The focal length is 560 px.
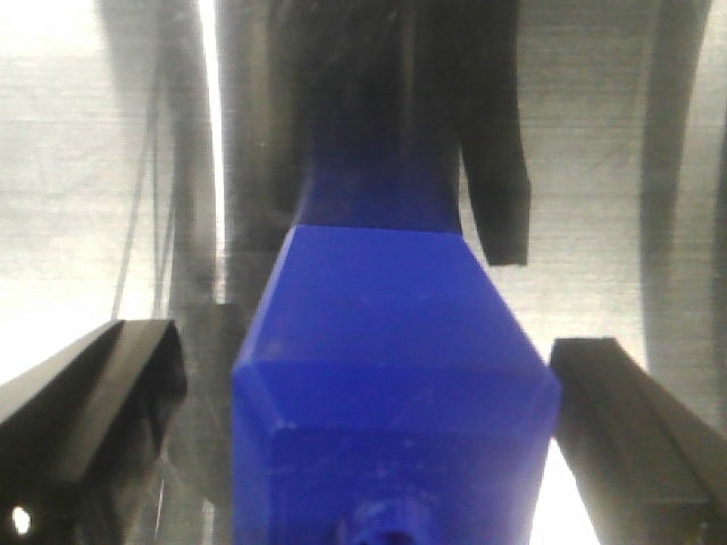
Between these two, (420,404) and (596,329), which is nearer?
(420,404)

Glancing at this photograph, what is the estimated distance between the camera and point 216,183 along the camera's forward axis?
0.136 meters

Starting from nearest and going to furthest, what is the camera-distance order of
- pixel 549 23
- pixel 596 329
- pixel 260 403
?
pixel 260 403
pixel 549 23
pixel 596 329

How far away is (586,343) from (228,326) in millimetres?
84

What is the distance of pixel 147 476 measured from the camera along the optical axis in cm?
9.7

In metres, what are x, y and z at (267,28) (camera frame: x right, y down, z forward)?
(-0.018, -0.048, 0.123)

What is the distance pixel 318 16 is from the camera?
12.2cm

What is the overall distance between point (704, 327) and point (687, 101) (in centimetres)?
5.8

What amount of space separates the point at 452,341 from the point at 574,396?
1.10 inches

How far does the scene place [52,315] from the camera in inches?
5.75

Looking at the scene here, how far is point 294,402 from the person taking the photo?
0.237ft

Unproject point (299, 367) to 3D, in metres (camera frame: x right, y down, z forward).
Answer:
(-0.007, 0.016, 0.076)

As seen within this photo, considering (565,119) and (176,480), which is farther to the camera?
(176,480)

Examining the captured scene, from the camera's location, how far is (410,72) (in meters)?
0.125

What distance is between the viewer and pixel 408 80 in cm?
12.6

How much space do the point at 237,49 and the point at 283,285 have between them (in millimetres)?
58

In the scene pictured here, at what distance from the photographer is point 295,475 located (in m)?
0.073

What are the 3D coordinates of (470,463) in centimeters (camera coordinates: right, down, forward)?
(1.6, 2.8, 7.3)

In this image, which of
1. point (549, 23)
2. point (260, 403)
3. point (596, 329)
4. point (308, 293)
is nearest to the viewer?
point (260, 403)

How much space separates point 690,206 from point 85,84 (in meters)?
0.144

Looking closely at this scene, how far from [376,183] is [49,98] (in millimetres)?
78

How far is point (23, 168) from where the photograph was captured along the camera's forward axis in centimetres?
13.5

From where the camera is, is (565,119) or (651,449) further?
(565,119)
